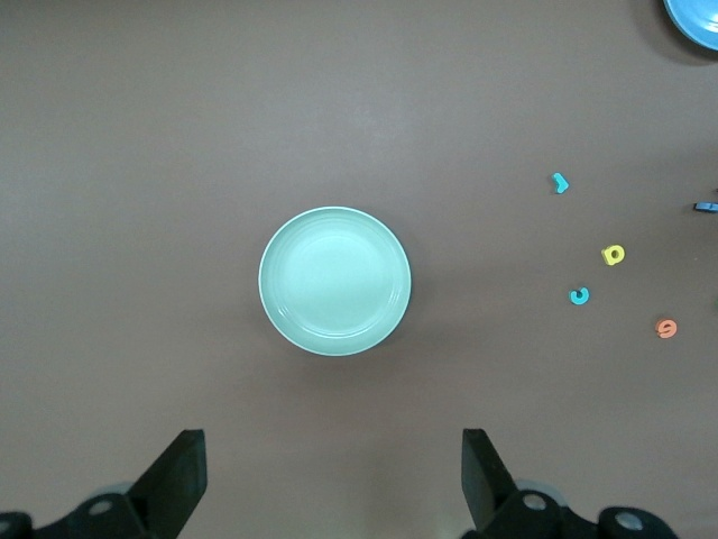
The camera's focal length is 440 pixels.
width of the green plate - 19.6cm.
